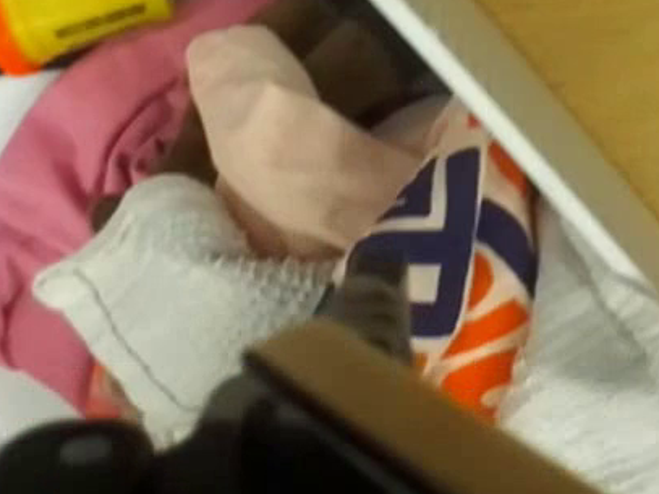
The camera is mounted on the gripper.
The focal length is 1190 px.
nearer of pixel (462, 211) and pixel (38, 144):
Pixel (462, 211)
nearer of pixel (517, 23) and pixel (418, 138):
Pixel (418, 138)
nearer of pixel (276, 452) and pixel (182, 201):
Pixel (276, 452)
